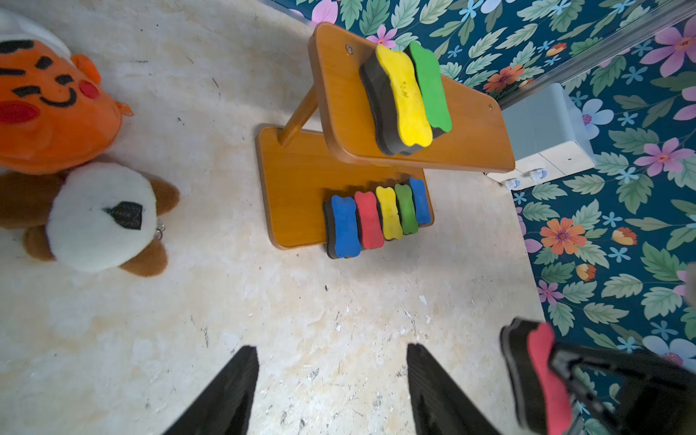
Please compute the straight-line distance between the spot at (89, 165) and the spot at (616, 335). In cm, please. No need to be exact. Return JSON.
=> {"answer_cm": 97}
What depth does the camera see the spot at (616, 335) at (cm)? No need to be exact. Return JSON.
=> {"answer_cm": 57}
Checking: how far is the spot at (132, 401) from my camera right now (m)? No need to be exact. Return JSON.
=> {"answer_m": 0.18}
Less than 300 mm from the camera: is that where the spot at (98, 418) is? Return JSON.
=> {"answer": true}
